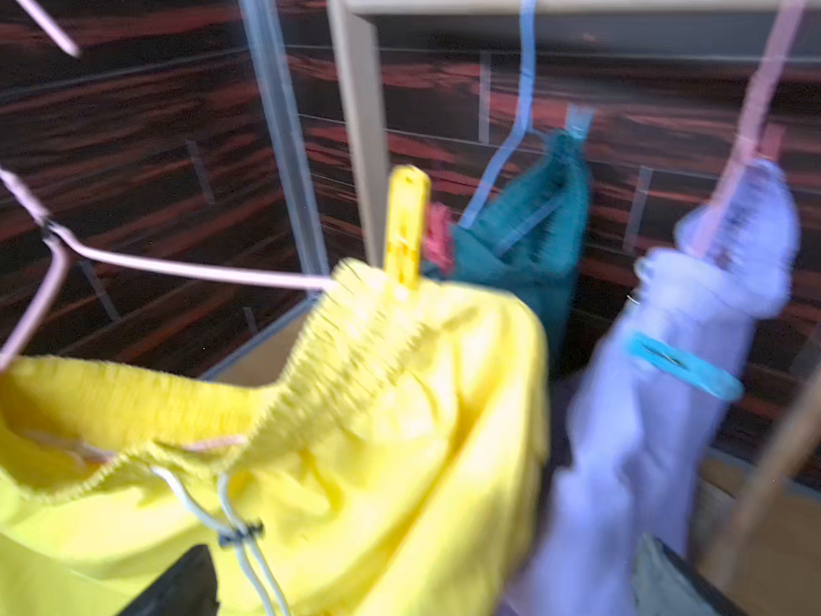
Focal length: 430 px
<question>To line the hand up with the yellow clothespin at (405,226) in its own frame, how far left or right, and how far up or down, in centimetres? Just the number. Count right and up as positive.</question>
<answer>[-0.5, 3.8]</answer>
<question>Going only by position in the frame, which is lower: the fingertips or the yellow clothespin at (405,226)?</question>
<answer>the fingertips</answer>
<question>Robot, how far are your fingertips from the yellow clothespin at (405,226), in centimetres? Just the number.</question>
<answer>13.1</answer>
